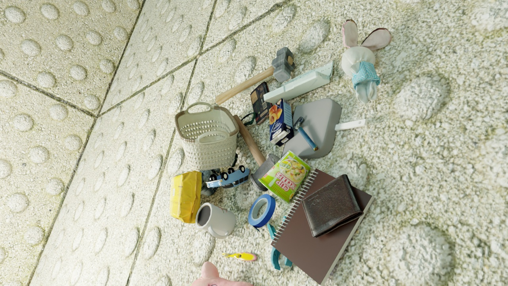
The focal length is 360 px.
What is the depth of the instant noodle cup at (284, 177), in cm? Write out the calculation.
Edge pixels: (299, 157), (272, 192)
Actual size ≈ 11.0 cm
Size in pixels = √((299 − 272)² + (192 − 157)²) = 44 px
Depth = focal length × actual size / size in pixels = 360 × 11.0 / 44 = 90.0 cm
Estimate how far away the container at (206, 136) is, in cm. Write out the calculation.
Edge pixels: (205, 102), (205, 170)
Actual size ≈ 21.5 cm
Size in pixels = 170 − 102 = 68 px
Depth = focal length × actual size / size in pixels = 360 × 21.5 / 68 = 113.8 cm
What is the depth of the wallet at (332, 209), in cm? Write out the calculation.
Edge pixels: (306, 218), (354, 194)
Actual size ≈ 11.4 cm
Size in pixels = √((354 − 306)² + (218 − 194)²) = 54 px
Depth = focal length × actual size / size in pixels = 360 × 11.4 / 54 = 76.0 cm
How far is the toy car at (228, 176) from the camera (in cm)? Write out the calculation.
Edge pixels: (206, 186), (249, 170)
Actual size ≈ 13.2 cm
Size in pixels = √((249 − 206)² + (186 − 170)²) = 46 px
Depth = focal length × actual size / size in pixels = 360 × 13.2 / 46 = 103.3 cm
